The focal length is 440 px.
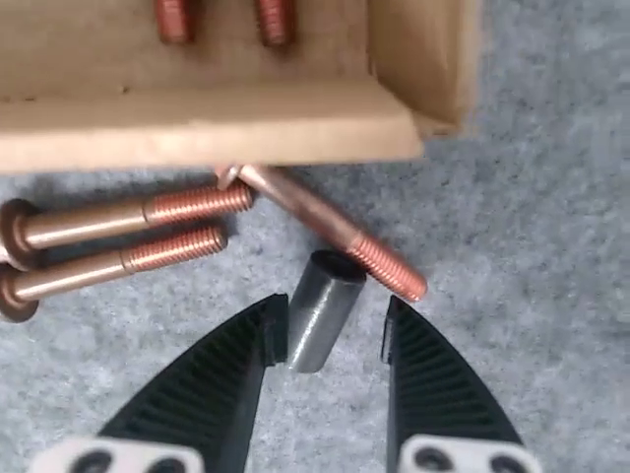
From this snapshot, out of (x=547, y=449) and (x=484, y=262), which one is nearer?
(x=484, y=262)

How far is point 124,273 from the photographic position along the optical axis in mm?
128

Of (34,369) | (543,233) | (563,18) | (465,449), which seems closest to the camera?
(465,449)

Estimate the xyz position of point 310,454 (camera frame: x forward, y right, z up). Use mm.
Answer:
(166, -5, -81)

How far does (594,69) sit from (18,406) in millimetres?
214

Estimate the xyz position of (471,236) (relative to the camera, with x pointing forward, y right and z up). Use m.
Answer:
(0.133, 0.044, 0.000)

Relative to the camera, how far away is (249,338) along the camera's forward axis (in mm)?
111

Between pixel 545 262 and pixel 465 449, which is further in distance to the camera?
pixel 545 262

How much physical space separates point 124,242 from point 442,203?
0.313 ft

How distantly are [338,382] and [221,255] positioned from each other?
0.197 feet

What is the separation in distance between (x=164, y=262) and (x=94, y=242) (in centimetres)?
2.4

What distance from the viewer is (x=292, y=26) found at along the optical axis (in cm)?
10.6

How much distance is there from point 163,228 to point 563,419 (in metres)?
0.151

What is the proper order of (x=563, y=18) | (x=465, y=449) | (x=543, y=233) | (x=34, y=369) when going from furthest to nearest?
(x=34, y=369)
(x=543, y=233)
(x=563, y=18)
(x=465, y=449)

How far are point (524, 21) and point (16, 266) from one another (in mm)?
147

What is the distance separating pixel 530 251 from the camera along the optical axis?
13.4 cm

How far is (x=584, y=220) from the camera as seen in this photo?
0.426 ft

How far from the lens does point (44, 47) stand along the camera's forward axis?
0.372 feet

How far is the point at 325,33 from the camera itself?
0.111 m

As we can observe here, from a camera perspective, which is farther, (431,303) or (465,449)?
(431,303)

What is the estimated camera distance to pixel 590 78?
115mm

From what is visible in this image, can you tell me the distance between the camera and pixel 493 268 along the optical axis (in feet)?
0.448

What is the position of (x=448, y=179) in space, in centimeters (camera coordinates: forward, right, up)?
(12.6, 3.5, 1.6)
